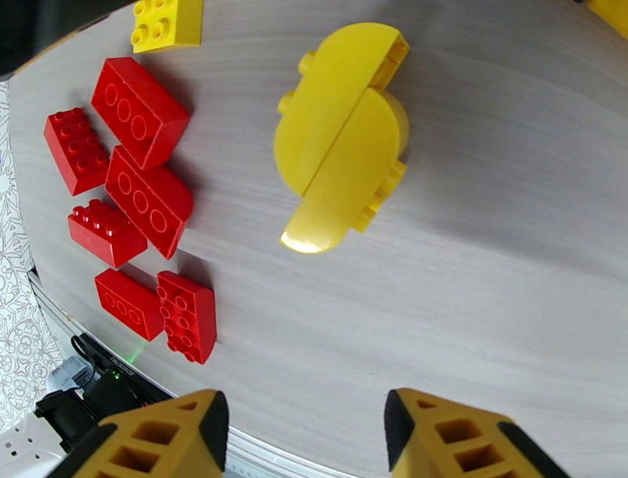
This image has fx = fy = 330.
Suppose the image is mirrored across its horizontal midline. Is the red lego located at 142,115 then left or right of centre? Left
Sweeping a vertical line from the image's left edge toward its right, would it reach the red lego located at 142,115 before the yellow rounded lego located at 341,135? Yes
